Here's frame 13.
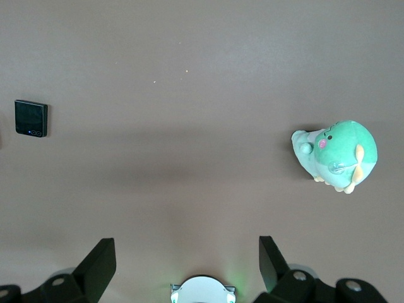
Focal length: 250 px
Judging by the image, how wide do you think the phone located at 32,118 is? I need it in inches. 3.2 inches
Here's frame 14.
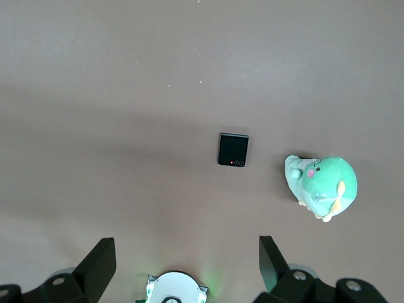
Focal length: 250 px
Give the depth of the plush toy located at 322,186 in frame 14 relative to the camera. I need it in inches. 18.5 inches
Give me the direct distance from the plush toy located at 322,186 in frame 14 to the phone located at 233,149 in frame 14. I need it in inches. 9.3 inches
